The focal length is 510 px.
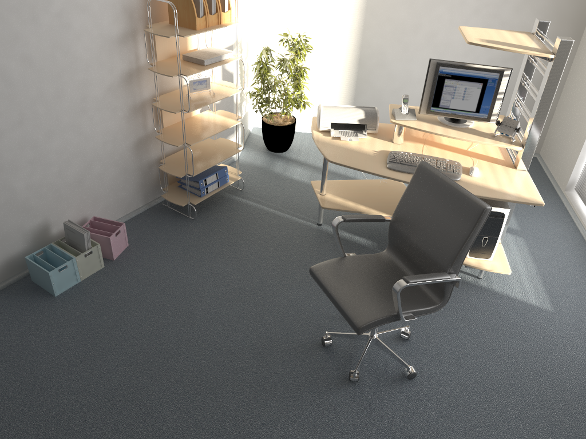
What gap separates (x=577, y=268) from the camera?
145 inches

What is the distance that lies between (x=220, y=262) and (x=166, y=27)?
1605mm

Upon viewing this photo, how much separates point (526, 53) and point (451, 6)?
6.11 ft

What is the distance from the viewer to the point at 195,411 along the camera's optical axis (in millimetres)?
2534

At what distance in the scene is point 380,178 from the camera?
182 inches

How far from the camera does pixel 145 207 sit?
399 centimetres

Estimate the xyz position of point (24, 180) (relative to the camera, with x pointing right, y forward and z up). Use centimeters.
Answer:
(-162, 307, 23)

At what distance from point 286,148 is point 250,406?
287 cm

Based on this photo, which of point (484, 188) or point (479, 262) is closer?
point (484, 188)

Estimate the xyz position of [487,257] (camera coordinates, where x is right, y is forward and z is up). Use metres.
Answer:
(1.32, 3.44, -0.26)

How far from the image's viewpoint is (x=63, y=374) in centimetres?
268

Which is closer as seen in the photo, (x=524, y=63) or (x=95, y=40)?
(x=95, y=40)

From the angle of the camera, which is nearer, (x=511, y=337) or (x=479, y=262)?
(x=511, y=337)

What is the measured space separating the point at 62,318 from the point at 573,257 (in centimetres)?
356

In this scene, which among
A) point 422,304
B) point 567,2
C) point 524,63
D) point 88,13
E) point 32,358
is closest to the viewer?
point 422,304

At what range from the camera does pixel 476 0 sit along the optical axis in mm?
4493

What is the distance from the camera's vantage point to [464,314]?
3.22 meters

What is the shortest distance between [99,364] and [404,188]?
97.6 inches

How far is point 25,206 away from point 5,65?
86 cm

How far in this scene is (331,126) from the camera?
3.66 m

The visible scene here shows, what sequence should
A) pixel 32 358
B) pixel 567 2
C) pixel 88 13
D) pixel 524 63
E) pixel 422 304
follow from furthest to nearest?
pixel 567 2, pixel 524 63, pixel 88 13, pixel 32 358, pixel 422 304

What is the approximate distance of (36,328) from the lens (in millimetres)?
2925

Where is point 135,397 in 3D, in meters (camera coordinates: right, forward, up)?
(-0.80, 2.58, -0.91)
